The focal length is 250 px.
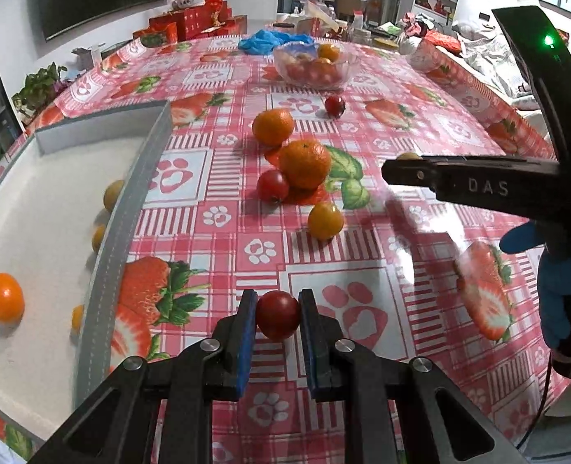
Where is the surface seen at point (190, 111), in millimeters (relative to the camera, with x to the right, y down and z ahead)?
(-112, -144, 262)

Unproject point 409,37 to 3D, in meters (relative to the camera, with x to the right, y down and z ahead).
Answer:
(1.366, -2.106, 1.919)

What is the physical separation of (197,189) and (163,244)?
2.08 inches

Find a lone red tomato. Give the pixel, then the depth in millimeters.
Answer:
(335, 105), 258 millimeters

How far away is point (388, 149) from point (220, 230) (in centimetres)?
18.7

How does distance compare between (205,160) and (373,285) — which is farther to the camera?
(205,160)

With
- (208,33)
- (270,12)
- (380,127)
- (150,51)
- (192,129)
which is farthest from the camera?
(270,12)

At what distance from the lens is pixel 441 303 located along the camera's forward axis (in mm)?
145

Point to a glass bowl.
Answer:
(314, 65)

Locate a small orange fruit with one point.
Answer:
(5,297)

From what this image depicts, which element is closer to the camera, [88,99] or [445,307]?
[445,307]

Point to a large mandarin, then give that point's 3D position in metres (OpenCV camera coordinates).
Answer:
(305, 164), at (0.014, -0.047, 0.173)

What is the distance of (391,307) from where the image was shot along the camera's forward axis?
0.470 feet

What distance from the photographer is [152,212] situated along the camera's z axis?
17.2 cm

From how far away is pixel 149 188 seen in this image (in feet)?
0.610

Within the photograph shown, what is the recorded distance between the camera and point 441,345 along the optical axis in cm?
12.8

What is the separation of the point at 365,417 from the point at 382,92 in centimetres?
41.7

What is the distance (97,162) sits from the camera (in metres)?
0.200

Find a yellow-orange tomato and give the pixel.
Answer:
[326,220]

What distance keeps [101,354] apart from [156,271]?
0.065m

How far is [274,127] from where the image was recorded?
0.204m

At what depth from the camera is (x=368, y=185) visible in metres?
0.204

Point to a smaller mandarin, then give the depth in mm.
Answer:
(273,126), 204 mm
